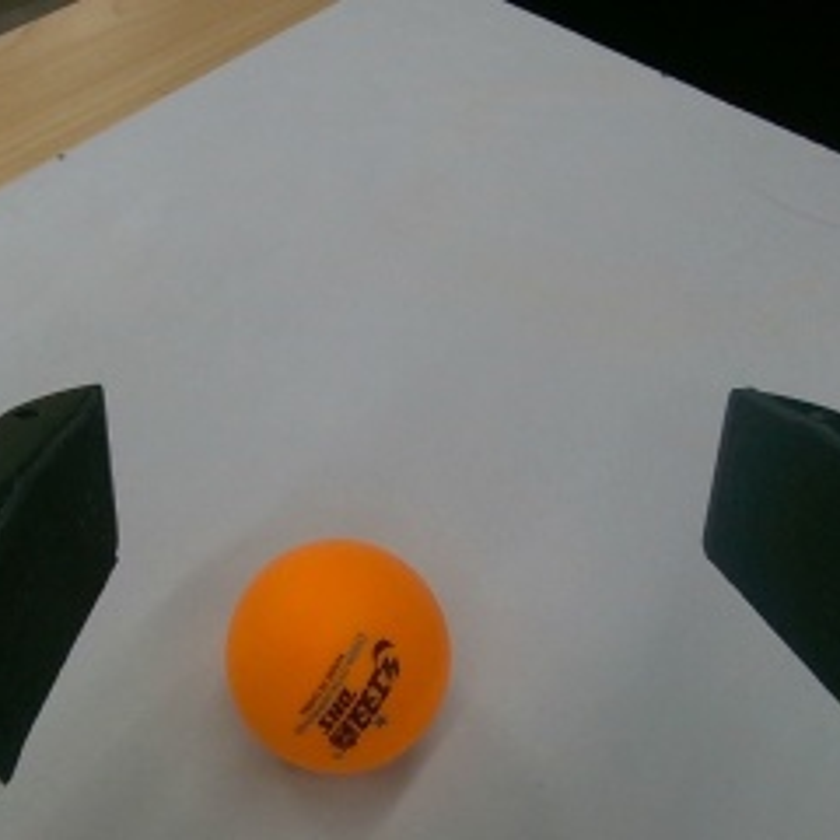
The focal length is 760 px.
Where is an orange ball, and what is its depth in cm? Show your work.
Pixel: (341, 642)
Edges: (339, 540), (339, 771)
Span in the image = 771 - 540 = 231 px
Physical span ≈ 3.7 cm
Depth = focal length * physical span / span in the image = 760 * 3.7 / 231 = 12.2 cm
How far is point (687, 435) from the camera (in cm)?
19.7
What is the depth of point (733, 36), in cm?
41.5
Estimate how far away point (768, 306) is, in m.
0.227
